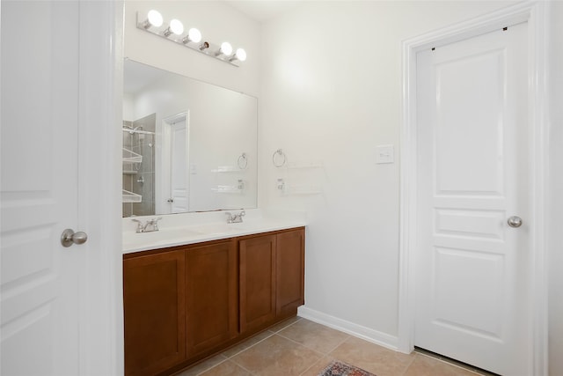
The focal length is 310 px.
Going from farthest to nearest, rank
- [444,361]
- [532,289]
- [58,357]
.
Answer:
1. [444,361]
2. [532,289]
3. [58,357]

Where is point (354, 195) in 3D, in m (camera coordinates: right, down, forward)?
(0.55, 0.05, 2.29)

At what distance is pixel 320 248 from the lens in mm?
2506

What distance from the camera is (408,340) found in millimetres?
2027

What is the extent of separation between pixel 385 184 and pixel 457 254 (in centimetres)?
62

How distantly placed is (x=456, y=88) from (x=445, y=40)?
31 cm

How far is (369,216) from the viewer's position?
87.4 inches

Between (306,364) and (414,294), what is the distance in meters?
0.85

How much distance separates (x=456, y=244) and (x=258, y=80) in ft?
7.09

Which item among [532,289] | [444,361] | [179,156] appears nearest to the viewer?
[532,289]

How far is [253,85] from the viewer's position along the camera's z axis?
9.48 ft

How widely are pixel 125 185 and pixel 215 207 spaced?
723 mm

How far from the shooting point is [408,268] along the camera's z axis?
2049mm

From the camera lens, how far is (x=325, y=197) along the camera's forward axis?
2.46m

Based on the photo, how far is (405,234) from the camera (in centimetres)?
205

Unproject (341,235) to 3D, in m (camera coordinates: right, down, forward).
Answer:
(0.47, 0.37, 2.37)

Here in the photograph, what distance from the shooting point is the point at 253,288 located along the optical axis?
7.09ft

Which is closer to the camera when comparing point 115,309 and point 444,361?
point 115,309

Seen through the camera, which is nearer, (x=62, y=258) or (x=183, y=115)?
(x=62, y=258)

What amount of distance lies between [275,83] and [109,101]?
1856 millimetres

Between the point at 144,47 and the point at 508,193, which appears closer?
the point at 508,193

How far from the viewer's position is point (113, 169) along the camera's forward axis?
119 cm

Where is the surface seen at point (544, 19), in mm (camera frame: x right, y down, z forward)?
(1358, -866, 1582)
